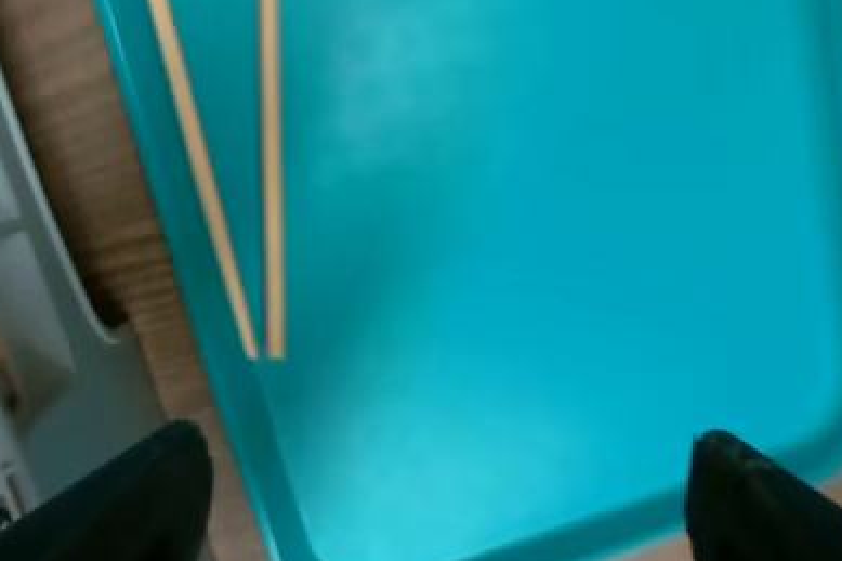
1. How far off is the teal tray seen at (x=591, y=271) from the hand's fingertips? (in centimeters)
22.9
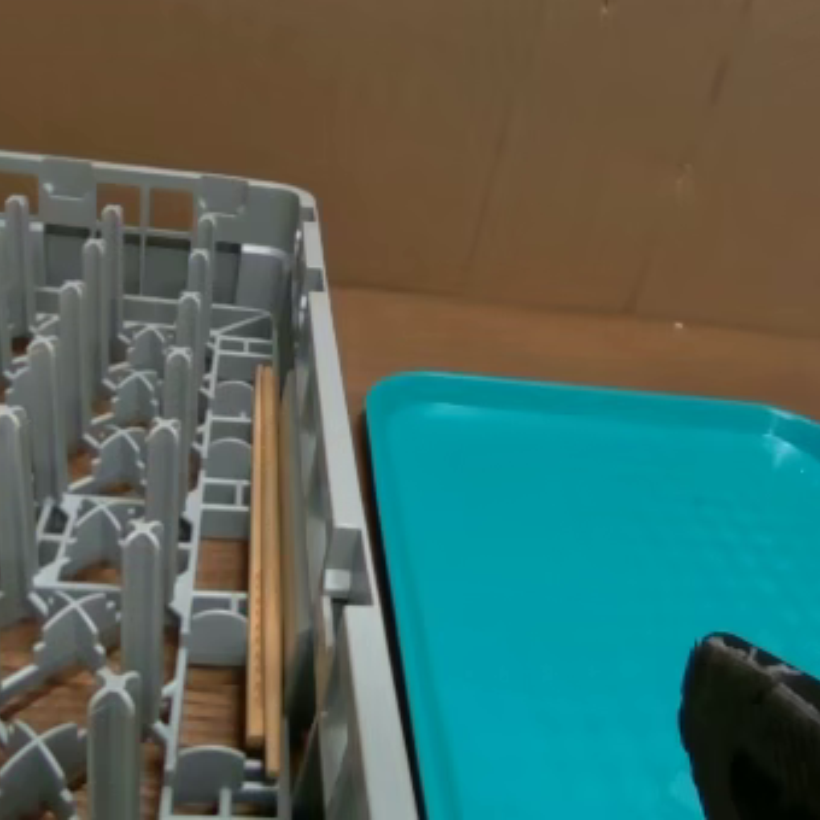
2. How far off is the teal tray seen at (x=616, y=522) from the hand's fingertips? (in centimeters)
34.3
